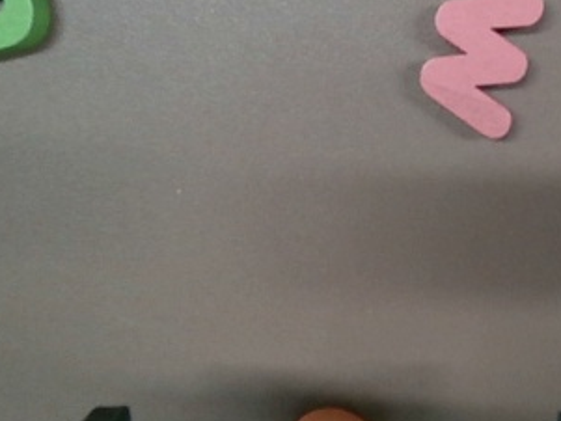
### How far into the scene is pixel x=228, y=325, counting from the camera? In centimeters, please.
19.7 cm

### What depth would a depth sensor at the camera report for pixel x=49, y=280? In centimeters, please.
20.5 cm

### I want to know how far pixel x=86, y=367 is from the camera. In centimeters, please.
20.8 cm

### Find the depth of pixel x=377, y=103. In centimeters, please.
17.8 cm

